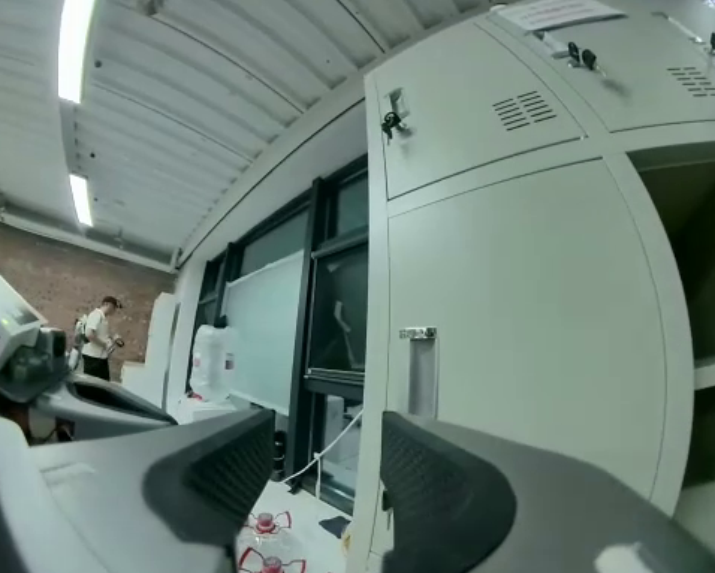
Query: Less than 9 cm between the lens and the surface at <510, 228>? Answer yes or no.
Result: No.
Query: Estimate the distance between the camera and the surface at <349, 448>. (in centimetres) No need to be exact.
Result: 117
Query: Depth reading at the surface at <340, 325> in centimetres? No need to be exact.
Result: 148
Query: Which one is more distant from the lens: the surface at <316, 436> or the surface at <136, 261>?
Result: surface at <136, 261>
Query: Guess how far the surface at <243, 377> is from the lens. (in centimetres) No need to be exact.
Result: 181
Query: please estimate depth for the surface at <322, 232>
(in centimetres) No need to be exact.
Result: 161
